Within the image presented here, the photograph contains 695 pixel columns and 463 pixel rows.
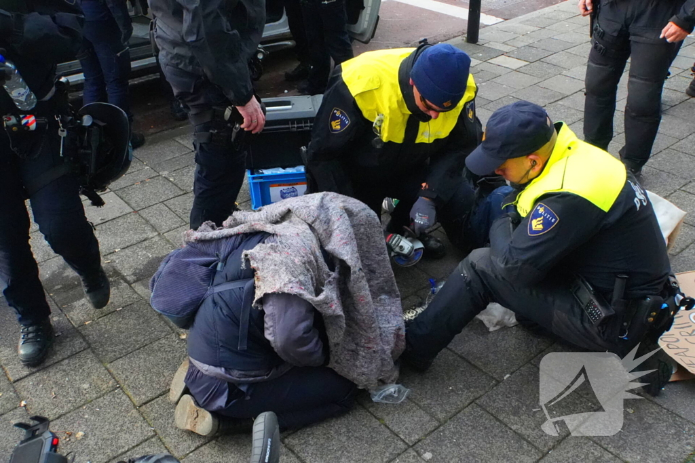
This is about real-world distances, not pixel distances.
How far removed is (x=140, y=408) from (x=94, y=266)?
2.53 ft

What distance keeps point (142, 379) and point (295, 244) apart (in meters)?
1.03

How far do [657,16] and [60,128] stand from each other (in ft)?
10.6

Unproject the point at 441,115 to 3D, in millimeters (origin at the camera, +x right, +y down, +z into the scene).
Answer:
(470, -581, 3164)

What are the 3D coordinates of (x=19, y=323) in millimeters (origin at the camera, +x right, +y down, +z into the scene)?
(-1555, 434, 2996)

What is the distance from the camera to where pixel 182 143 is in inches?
197

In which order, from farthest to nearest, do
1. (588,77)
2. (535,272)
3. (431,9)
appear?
(431,9), (588,77), (535,272)

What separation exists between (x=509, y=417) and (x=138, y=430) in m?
1.52

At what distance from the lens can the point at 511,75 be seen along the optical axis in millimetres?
5988

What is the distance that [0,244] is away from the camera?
8.93ft

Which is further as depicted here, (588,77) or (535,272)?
(588,77)

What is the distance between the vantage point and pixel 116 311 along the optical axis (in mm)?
3236

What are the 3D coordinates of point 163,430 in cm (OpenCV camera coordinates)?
(-75, 81, 256)

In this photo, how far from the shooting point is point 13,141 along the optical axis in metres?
2.52

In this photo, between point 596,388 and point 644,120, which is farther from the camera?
point 644,120

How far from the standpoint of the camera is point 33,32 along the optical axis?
7.96 ft

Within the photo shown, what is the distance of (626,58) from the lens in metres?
4.07

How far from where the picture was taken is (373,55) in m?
3.15

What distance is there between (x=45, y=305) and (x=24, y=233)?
0.39m

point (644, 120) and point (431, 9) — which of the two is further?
point (431, 9)

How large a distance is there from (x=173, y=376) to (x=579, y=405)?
1760 millimetres

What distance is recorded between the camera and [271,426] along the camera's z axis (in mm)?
1583

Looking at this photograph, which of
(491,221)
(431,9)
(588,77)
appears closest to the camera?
(491,221)
